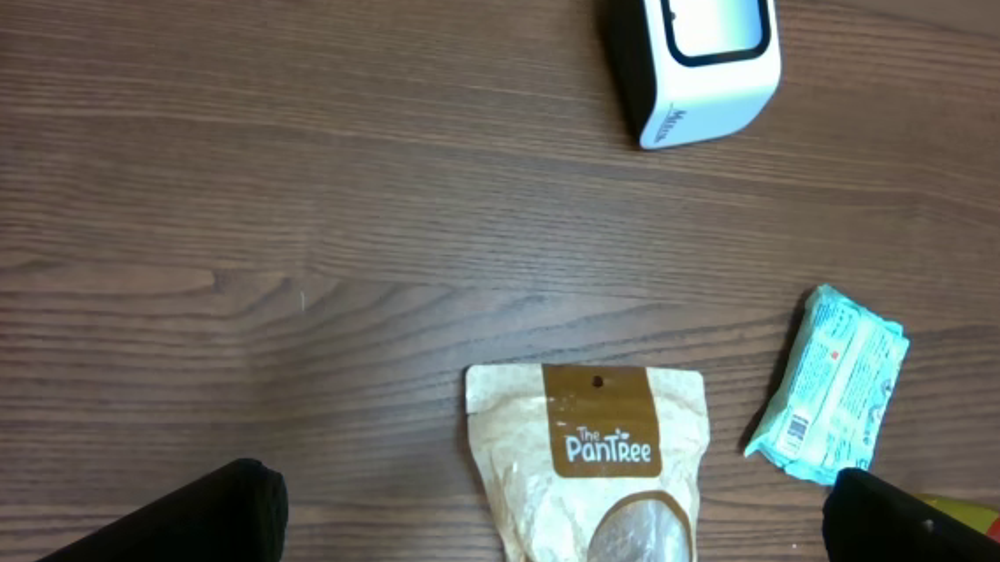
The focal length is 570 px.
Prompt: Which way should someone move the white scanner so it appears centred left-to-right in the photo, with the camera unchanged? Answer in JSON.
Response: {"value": "left"}

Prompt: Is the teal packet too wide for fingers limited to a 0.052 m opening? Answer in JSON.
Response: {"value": true}

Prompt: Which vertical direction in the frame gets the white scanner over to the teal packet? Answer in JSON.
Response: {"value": "down"}

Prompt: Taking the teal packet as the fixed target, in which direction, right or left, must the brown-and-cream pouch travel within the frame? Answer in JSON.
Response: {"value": "right"}

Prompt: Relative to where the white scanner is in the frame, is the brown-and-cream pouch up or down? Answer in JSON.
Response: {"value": "down"}

